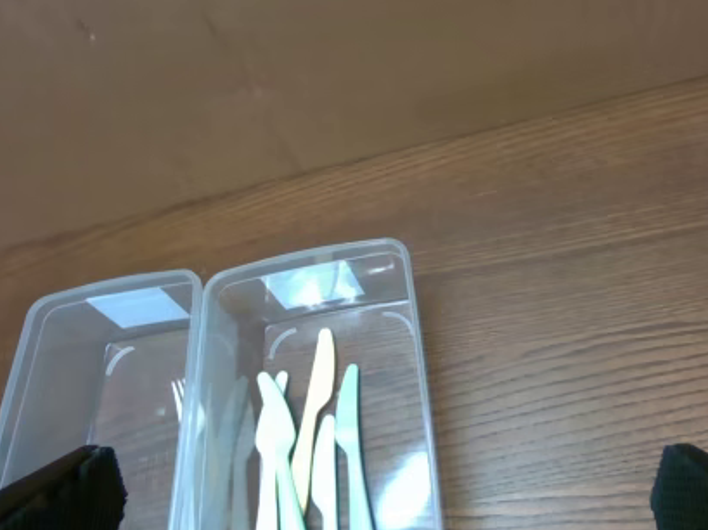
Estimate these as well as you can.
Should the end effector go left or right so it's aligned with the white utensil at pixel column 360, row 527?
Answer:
left
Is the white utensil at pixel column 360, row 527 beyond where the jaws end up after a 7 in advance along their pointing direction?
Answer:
Yep
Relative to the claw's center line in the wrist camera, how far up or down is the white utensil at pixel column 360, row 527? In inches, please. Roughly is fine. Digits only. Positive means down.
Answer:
12
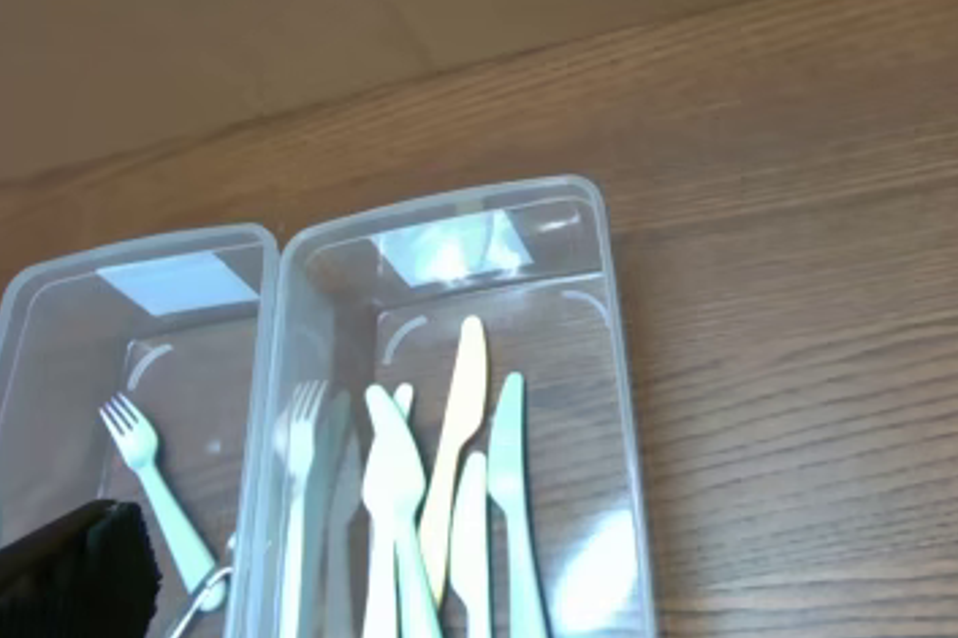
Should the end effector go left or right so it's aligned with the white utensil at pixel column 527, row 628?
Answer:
left
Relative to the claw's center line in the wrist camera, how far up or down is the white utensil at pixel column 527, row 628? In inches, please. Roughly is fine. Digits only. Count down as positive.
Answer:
12
